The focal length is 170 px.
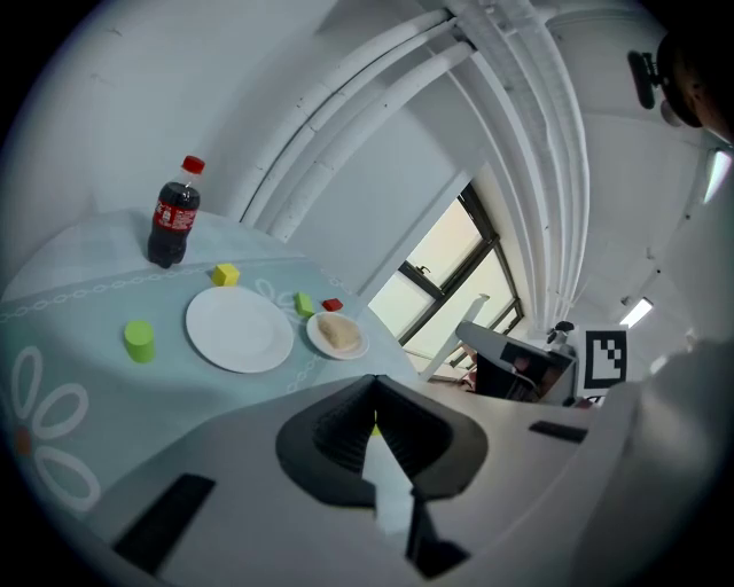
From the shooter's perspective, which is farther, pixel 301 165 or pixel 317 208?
pixel 317 208

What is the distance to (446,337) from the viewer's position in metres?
2.314

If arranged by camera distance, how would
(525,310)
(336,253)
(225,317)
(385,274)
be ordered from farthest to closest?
(525,310) > (385,274) > (336,253) > (225,317)

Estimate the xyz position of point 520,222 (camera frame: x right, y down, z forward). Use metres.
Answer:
(1.323, -0.630, 1.167)

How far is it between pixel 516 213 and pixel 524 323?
9.464ft

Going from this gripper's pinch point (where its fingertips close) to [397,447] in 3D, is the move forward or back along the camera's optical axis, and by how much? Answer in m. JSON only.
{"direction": "back", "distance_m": 0.030}

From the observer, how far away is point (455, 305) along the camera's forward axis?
1955mm

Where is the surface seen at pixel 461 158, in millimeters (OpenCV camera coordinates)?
(525, -772, 762)

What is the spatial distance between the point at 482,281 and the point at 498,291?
22.56 inches

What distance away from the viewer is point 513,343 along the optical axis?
0.144m

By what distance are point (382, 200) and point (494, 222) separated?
4.213 feet

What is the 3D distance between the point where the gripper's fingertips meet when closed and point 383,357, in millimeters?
324

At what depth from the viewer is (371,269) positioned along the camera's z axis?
1.001 metres

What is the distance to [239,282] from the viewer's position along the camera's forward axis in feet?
0.889

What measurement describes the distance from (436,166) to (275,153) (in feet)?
2.542

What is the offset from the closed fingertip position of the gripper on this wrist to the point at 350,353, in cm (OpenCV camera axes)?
(-4.4, 6.0, 21.2)

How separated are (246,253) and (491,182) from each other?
4.868 feet

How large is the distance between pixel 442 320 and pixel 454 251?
878 millimetres

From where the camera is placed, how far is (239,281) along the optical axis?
0.893 ft

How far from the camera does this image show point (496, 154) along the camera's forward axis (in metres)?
0.783

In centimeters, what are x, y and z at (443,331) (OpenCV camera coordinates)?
(99.5, 50.0, 218.9)

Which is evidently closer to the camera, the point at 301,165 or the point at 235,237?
the point at 235,237

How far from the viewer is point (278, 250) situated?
48.1 centimetres

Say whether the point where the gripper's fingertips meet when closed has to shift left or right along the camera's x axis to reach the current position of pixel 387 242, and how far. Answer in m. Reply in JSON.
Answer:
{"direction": "right", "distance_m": 0.092}

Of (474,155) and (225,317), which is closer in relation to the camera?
(225,317)

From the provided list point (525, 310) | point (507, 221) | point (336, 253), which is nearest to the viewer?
point (336, 253)

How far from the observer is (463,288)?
5.992ft
